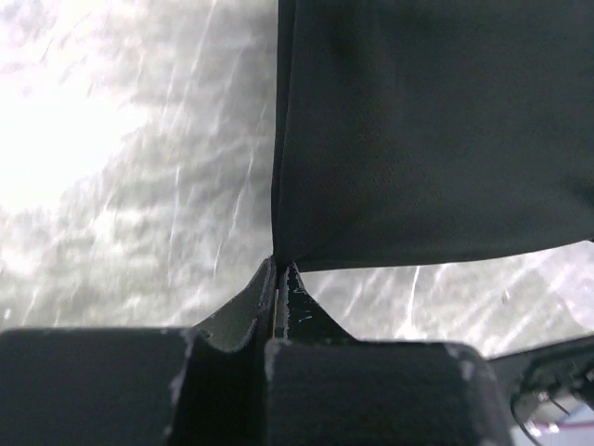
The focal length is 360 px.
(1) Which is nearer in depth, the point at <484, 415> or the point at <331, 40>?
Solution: The point at <484, 415>
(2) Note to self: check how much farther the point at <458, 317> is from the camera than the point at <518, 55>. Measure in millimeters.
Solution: 105 millimeters
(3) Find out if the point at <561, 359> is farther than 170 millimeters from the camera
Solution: Yes
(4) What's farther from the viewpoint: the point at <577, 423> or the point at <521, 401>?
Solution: The point at <577, 423>
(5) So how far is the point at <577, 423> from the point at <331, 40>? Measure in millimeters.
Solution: 560 millimeters
